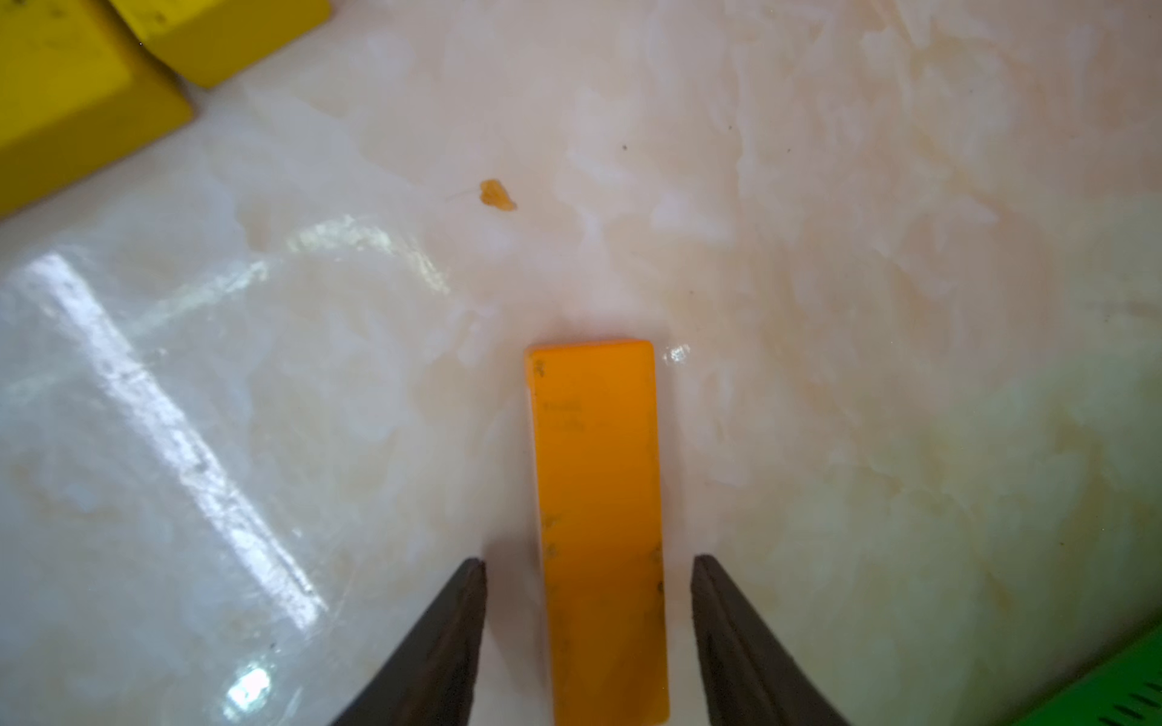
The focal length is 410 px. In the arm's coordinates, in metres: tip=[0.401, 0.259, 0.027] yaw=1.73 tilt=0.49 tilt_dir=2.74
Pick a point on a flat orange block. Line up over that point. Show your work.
Flat orange block: at (598, 502)
Going straight down, the gripper lands at: (582, 587)
Offset right in the image: about 0.003 m
Offset up in the image: about 0.020 m
Image right, in the arm's axes = (cos(yaw), sin(yaw)) = (cos(1.73), sin(1.73)) = (-0.159, 0.987)
Image up, in the arm's axes = (-sin(yaw), cos(yaw)) = (-0.987, -0.159)
Move = offset right * image right + offset up * image up = 0.003 * (-0.159, 0.987) + 0.020 * (-0.987, -0.159) = (-0.020, 0.000) m
New position = tip + move = (0.401, 0.259) + (-0.020, 0.000) = (0.381, 0.259) m
Length of the move = sqrt((-0.020)^2 + 0.000^2) = 0.02000 m
Lined up before the move (within 0.02 m)? 0.02000 >= 0.02, so no
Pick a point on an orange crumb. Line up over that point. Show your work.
Orange crumb: at (497, 195)
Going straight down, the gripper lands at: (582, 587)
Offset right in the image: about -0.019 m
Offset up in the image: about 0.085 m
Image right, in the arm's axes = (cos(yaw), sin(yaw)) = (cos(1.73), sin(1.73)) = (-0.159, 0.987)
Image up, in the arm's axes = (-sin(yaw), cos(yaw)) = (-0.987, -0.159)
Move = offset right * image right + offset up * image up = -0.019 * (-0.159, 0.987) + 0.085 * (-0.987, -0.159) = (-0.081, -0.032) m
New position = tip + move = (0.401, 0.259) + (-0.081, -0.032) = (0.320, 0.227) m
Length of the move = sqrt((-0.081)^2 + (-0.032)^2) = 0.087 m
Lined up before the move (within 0.02 m)? 0.087 >= 0.02, so no
